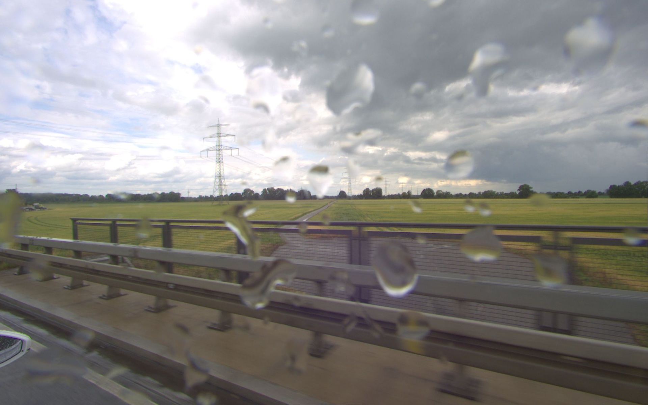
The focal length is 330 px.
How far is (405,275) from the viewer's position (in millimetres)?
25808

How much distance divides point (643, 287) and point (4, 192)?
4680cm

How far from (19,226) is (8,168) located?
1815 inches

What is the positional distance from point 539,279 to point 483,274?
359 cm

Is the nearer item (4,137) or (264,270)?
(264,270)

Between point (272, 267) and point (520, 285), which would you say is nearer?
point (520, 285)

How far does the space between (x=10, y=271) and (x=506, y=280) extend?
26089 millimetres

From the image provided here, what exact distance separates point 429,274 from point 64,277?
23.6 m

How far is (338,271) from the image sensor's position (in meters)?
26.5

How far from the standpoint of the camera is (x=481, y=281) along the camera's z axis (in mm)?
23513

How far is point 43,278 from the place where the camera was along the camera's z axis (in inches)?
263

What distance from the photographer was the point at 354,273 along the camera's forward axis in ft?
85.3

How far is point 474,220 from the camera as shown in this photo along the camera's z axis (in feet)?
225

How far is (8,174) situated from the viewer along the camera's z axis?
1162 inches

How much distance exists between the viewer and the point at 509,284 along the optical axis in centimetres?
2252

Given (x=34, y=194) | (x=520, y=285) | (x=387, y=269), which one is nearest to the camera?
(x=520, y=285)

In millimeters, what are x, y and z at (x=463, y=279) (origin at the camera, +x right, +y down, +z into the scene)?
(10188, 5006, 24175)

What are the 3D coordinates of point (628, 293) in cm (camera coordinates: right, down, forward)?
(1638, 440, 1786)

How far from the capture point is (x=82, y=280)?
6.14 meters

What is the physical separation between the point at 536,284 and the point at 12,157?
142 ft

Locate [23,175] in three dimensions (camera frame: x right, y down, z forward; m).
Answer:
(-27.04, -2.87, 29.81)

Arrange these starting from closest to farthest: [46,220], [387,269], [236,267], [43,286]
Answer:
[43,286]
[236,267]
[387,269]
[46,220]
